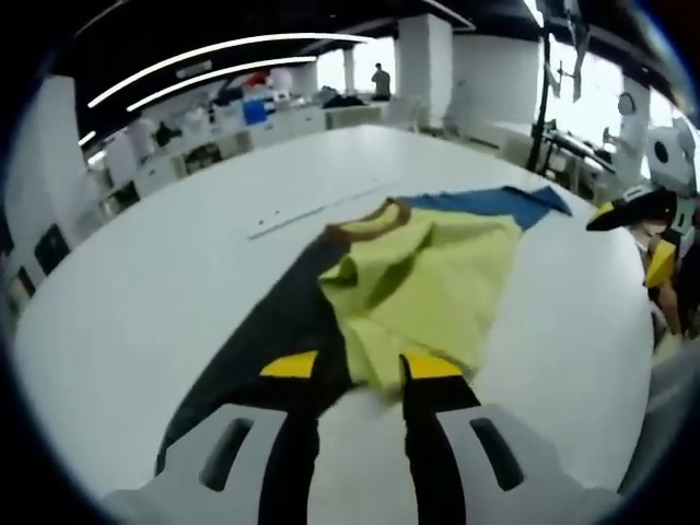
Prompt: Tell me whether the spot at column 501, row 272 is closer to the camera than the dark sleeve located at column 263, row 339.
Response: No.

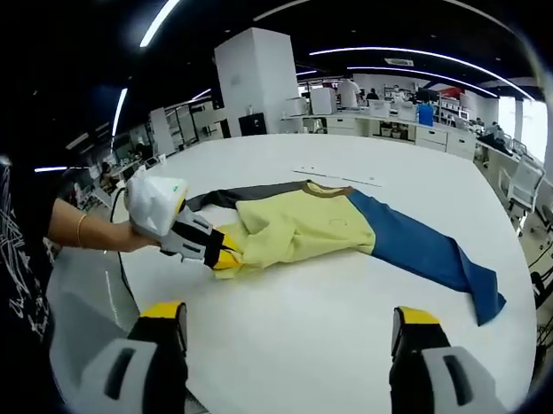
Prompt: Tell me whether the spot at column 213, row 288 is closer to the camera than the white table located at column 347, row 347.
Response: No.

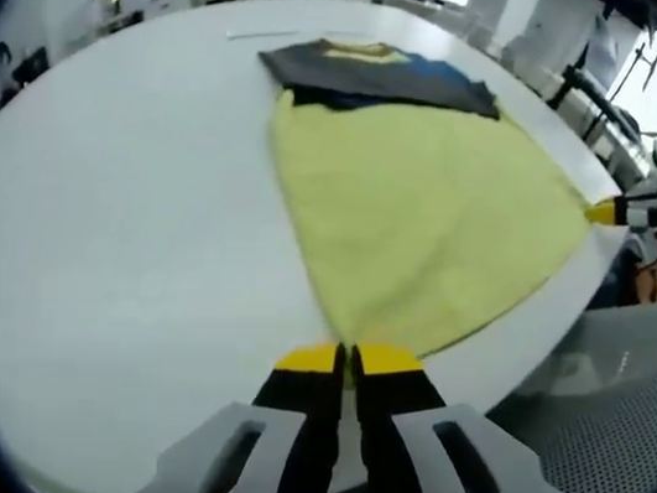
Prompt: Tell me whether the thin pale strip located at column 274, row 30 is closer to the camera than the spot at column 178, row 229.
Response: No.

